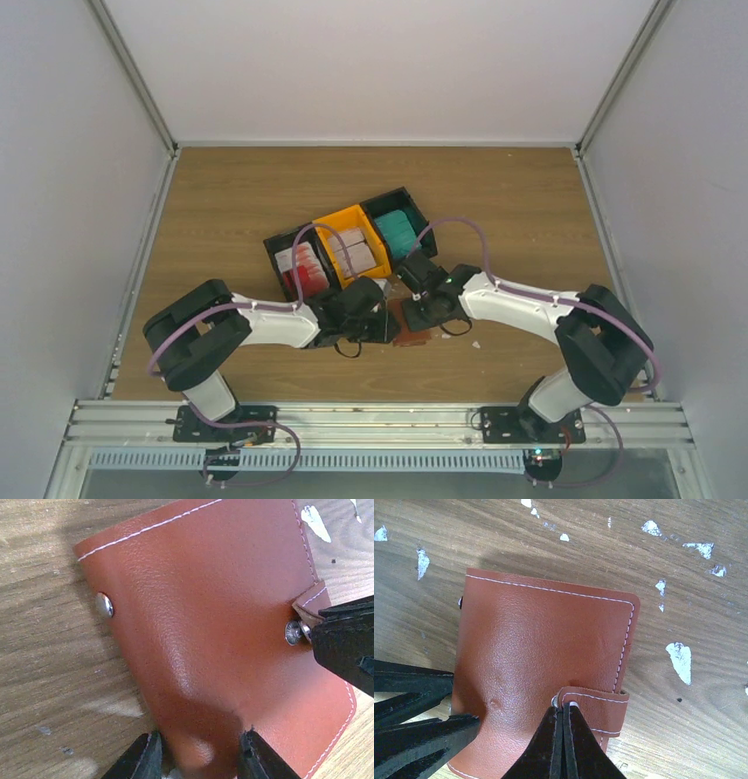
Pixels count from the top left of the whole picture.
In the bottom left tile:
**from the fingertips, is the metal snap @ <104, 604> under 3 in away**
yep

